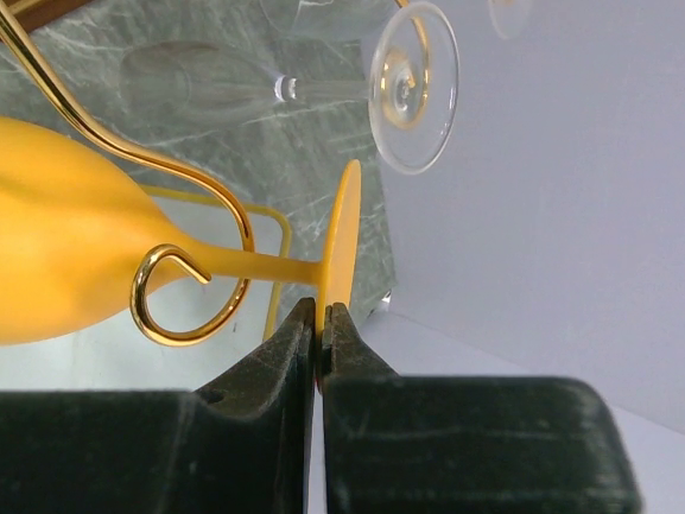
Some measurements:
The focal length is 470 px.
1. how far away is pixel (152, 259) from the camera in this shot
About 136 millimeters from the camera.
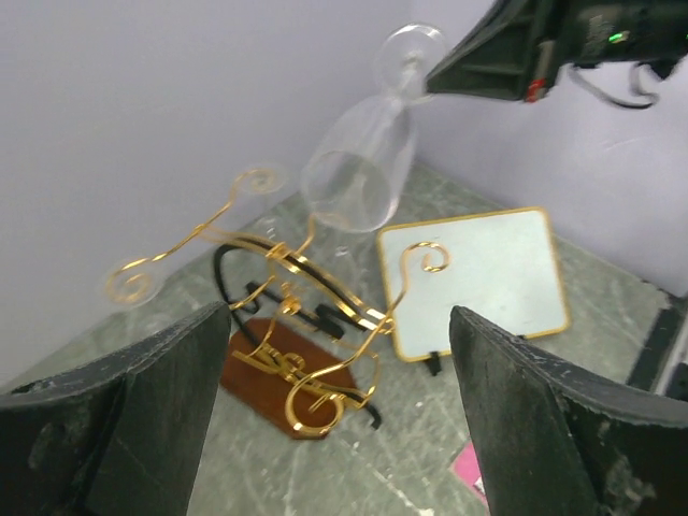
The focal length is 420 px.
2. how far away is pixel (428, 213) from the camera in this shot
About 898 millimeters from the camera.
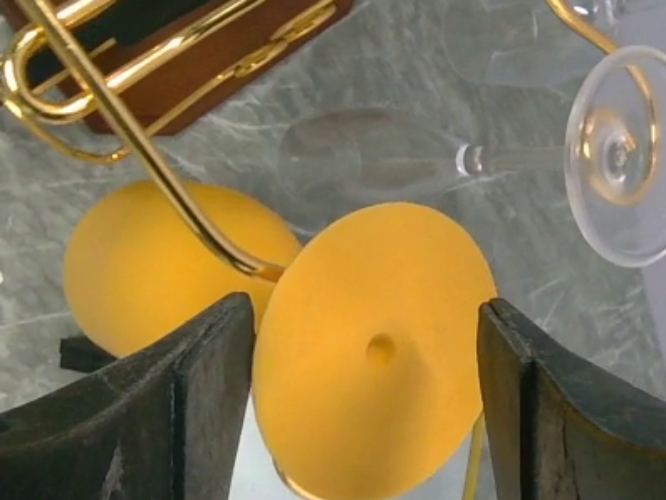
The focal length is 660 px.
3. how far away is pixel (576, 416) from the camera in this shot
About 77 millimeters from the camera.
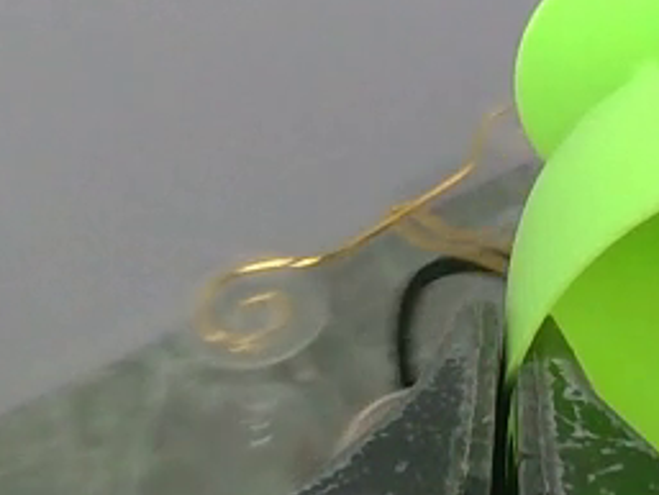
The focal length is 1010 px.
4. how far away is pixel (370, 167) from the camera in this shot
About 825 millimeters from the camera.
